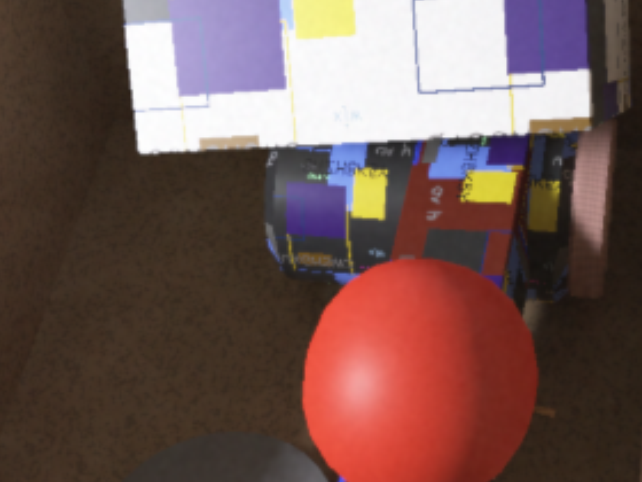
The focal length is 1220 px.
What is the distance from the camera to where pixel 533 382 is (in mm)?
376

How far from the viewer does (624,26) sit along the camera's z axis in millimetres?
448

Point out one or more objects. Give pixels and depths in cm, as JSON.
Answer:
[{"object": "box", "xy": [381, 42], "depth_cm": 39.3}]

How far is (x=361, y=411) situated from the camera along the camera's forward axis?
0.361 metres

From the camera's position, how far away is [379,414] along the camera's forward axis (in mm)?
359

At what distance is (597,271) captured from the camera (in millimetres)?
488

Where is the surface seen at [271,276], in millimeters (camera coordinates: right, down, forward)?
(-23, 17, 573)

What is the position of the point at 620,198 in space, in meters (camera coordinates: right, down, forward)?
(0.140, -0.020, 0.566)

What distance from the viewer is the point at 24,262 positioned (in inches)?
22.01

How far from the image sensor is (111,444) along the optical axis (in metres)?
0.536

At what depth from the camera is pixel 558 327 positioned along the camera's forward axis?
1.748 ft
